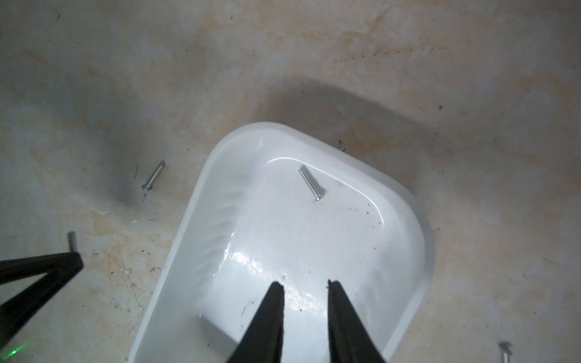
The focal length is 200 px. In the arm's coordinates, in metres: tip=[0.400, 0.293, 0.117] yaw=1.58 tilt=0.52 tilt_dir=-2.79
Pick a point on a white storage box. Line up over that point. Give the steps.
White storage box: pixel (314, 245)
Going straight down, the gripper lands at: (314, 238)
Offset right in the image ≈ 0.000 m
Offset up in the image ≈ -0.006 m
Image right, in the arm's axes = (cos(yaw), sin(yaw)) = (cos(1.58), sin(1.58)) = (-0.009, 1.000)
Image up, in the arm's axes = (-sin(yaw), cos(yaw)) = (-1.000, -0.009)
Move = offset right × image right + offset up × image up = 0.000 × (-0.009, 1.000) + (-0.006) × (-1.000, -0.009) = (0.006, 0.000) m
New position = tip + move = (0.400, 0.293) + (0.006, 0.000) = (0.406, 0.293) m
Distance to move = √(0.006² + 0.000²) = 0.006 m
Lined up before the move (within 0.02 m)? 0.006 < 0.02, so yes
